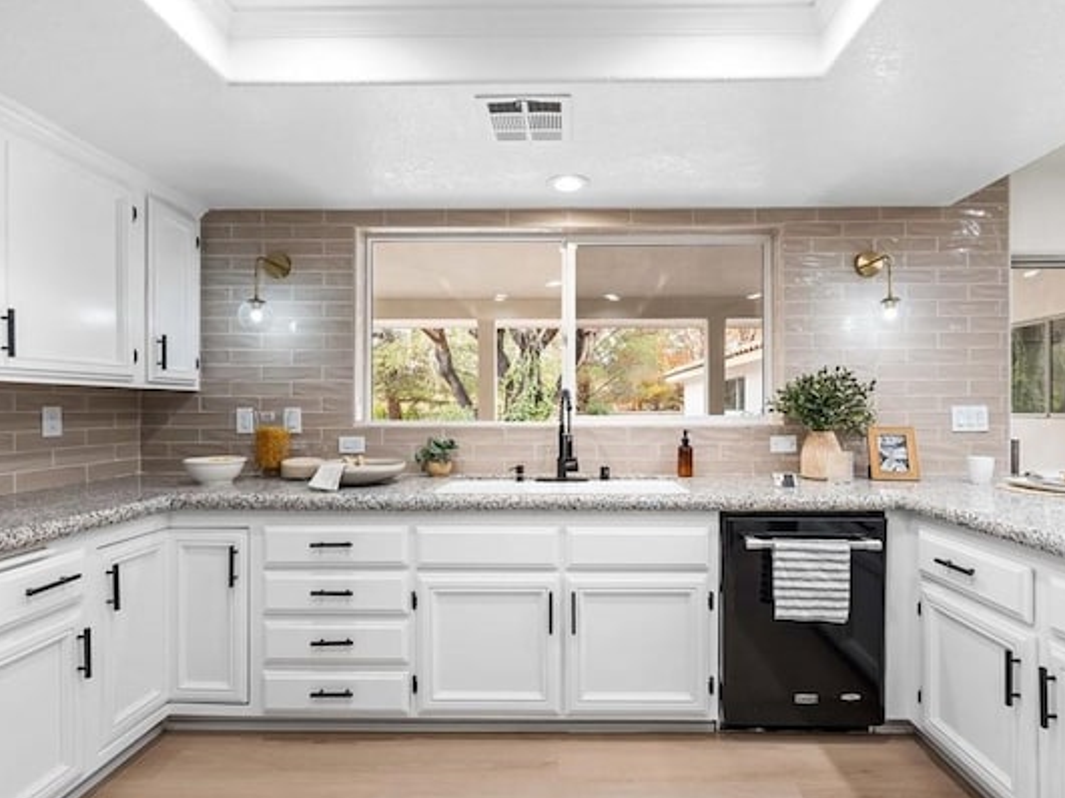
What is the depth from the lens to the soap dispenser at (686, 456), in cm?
304.9
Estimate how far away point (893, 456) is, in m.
2.939
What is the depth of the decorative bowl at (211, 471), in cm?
269.5
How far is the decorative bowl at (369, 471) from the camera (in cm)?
266.6
